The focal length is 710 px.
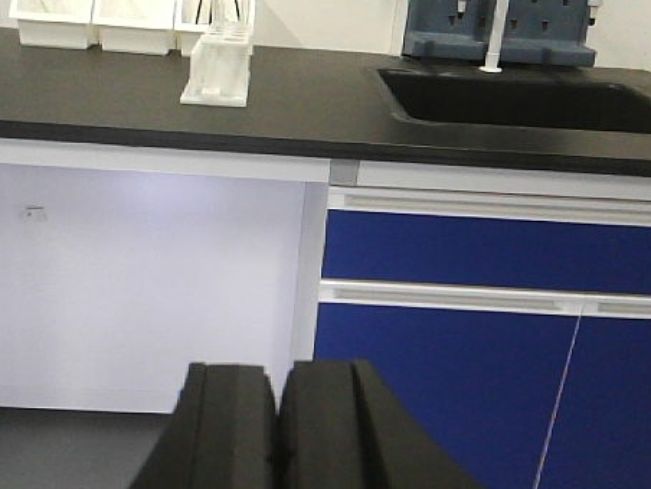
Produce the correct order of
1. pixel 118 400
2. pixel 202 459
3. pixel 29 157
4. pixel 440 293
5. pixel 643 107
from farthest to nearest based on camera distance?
1. pixel 118 400
2. pixel 643 107
3. pixel 440 293
4. pixel 29 157
5. pixel 202 459

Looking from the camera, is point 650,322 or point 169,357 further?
point 169,357

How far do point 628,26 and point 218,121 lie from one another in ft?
3.72

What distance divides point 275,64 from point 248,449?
4.499 ft

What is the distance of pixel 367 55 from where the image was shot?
5.176 ft

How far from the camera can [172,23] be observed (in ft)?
4.45

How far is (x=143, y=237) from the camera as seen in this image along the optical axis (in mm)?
1354

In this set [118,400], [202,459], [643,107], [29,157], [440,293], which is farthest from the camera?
[118,400]

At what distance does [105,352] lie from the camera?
4.768 feet

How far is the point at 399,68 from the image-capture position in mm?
1464

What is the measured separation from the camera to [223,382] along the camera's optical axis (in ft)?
0.34

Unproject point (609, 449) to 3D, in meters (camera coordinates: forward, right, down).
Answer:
(1.192, 0.450, 0.325)

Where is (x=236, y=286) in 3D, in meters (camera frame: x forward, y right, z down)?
(1.409, -0.176, 0.084)

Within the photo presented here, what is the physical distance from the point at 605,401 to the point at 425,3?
2.946 ft

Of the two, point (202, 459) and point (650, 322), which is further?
point (650, 322)

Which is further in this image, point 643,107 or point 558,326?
point 643,107

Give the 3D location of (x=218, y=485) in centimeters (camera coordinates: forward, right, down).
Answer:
(8.2, -1.2, 2.8)

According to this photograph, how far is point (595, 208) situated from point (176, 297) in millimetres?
788

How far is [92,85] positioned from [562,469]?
969 millimetres

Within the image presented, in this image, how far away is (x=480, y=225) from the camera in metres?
1.02

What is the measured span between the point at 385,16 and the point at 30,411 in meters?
1.16

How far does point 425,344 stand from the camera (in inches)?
42.77

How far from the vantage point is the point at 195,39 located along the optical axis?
1.38 metres
